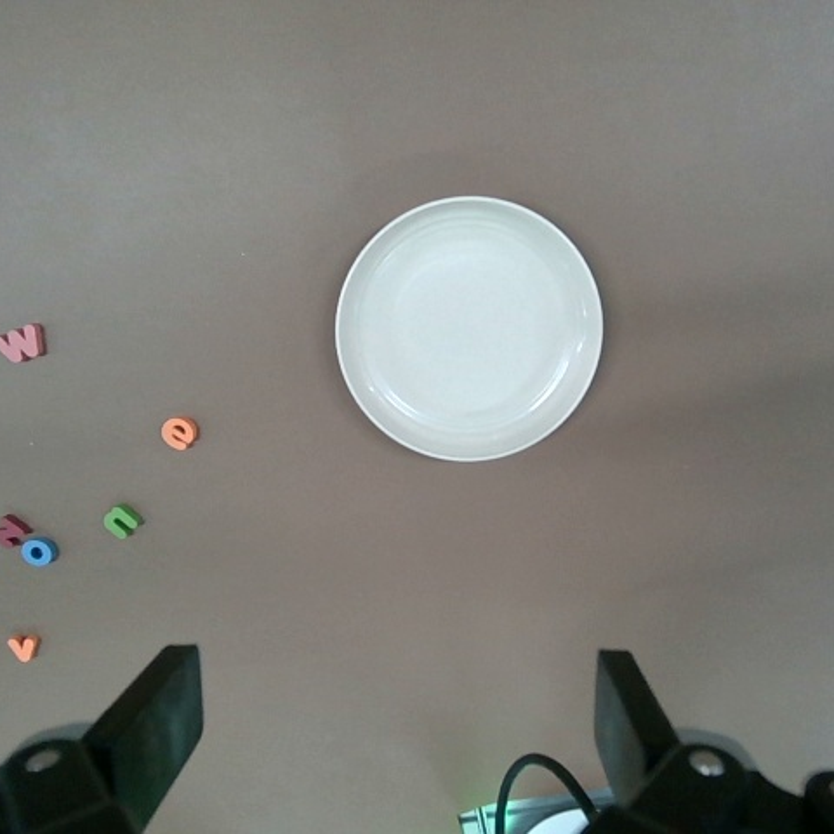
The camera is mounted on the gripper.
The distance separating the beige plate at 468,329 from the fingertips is 14.9 inches.
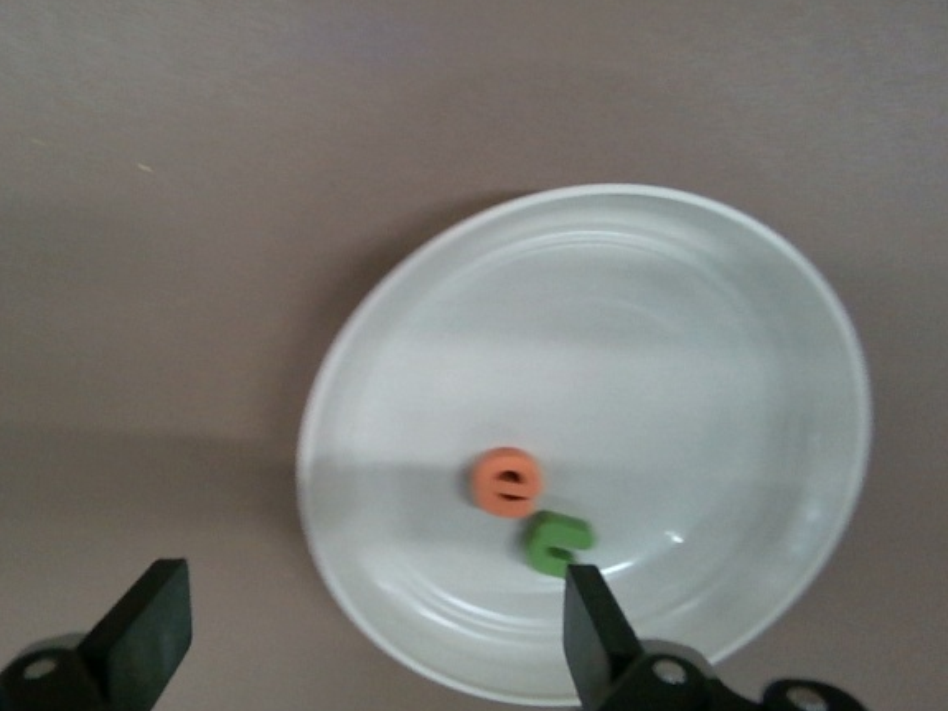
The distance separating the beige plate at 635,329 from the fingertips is 4.9 inches.
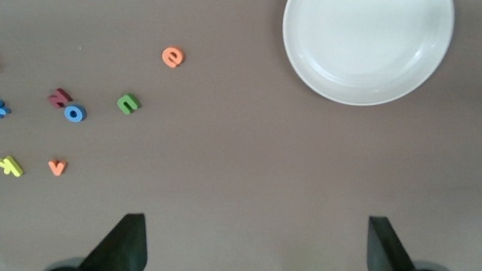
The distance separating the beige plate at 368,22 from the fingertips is 13.6 inches.
